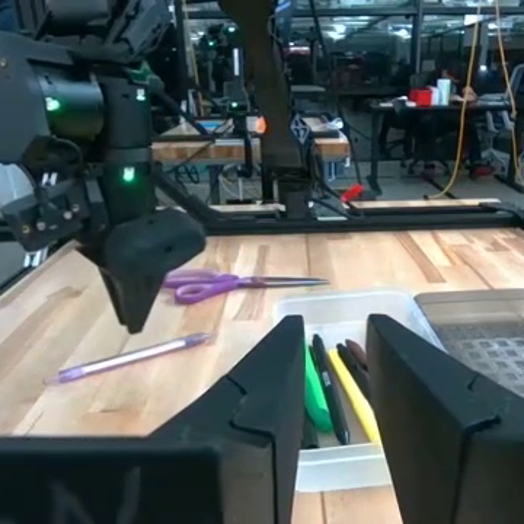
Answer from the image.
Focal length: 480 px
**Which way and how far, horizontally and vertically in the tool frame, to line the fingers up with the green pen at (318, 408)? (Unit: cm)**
The in-plane displacement from the gripper axis to the green pen at (318, 408) amounts to 0.1 cm to the left and 16.6 cm down.

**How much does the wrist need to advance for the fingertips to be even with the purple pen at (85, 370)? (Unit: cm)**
Around 27.2 cm to go.

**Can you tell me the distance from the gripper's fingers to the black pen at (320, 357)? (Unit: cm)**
The fingertips are 30.5 cm from the black pen at (320, 357).

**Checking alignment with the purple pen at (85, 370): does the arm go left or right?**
I'd say left.

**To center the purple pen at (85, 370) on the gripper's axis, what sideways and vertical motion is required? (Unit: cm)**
The sideways and vertical offset from the gripper's axis to the purple pen at (85, 370) is 21.0 cm to the left and 18.7 cm down.

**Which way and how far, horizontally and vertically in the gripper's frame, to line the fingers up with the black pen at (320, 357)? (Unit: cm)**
Aligning the claw with the black pen at (320, 357) in the gripper's own frame takes 0.3 cm to the right and 16.4 cm down.

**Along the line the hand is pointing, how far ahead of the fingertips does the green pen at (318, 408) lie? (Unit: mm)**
192 mm or so.

